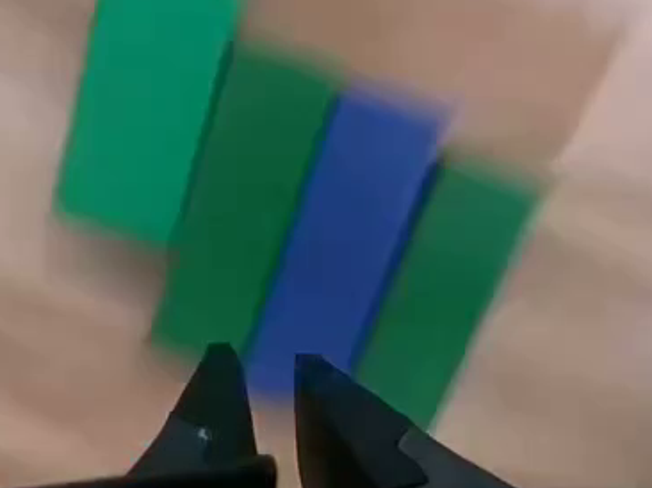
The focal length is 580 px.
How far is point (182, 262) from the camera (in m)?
0.136
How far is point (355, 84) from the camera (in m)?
0.136
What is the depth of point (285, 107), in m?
0.127
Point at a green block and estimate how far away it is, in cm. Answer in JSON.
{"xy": [168, 15], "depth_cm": 12.3}
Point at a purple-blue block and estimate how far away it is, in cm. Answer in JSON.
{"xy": [357, 211], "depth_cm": 13.0}
